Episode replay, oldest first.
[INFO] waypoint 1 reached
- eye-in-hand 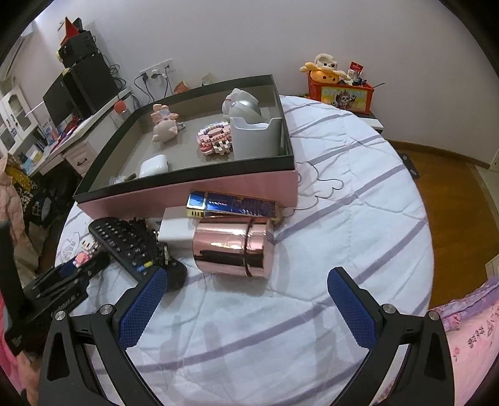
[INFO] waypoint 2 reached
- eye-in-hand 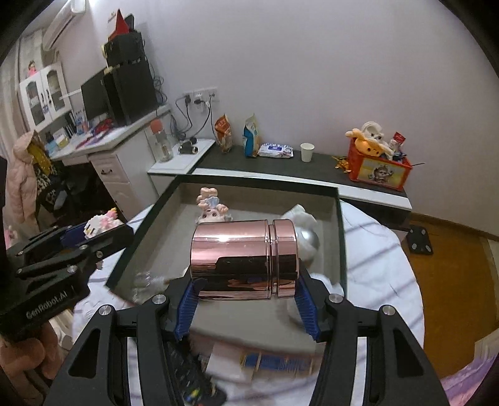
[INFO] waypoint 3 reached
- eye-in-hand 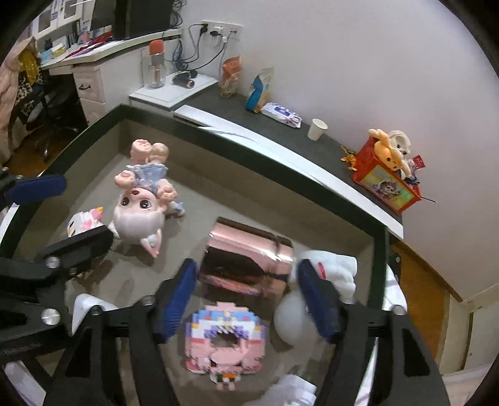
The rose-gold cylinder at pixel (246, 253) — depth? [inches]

approximately 4.4 inches

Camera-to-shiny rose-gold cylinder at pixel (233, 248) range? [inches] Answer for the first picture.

approximately 4.9 inches

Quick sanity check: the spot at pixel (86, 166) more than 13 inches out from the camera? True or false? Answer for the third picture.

false

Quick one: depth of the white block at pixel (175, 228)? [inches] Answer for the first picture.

approximately 6.7 inches

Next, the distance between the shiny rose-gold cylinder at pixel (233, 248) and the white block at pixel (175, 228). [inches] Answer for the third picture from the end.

approximately 2.9 inches

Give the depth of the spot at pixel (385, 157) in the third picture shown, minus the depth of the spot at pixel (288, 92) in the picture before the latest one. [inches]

-11.6 inches

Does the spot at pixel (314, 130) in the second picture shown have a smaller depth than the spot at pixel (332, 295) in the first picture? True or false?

false

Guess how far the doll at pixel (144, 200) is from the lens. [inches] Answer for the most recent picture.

approximately 4.7 inches

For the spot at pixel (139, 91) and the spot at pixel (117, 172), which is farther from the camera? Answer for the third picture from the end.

the spot at pixel (139, 91)

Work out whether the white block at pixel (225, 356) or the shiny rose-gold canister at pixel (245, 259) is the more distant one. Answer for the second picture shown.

the white block

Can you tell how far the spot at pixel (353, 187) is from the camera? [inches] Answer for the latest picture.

approximately 28.4 inches

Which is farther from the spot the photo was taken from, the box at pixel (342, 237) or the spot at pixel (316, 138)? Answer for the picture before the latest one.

the spot at pixel (316, 138)

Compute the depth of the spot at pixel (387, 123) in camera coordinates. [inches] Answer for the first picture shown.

approximately 39.2 inches

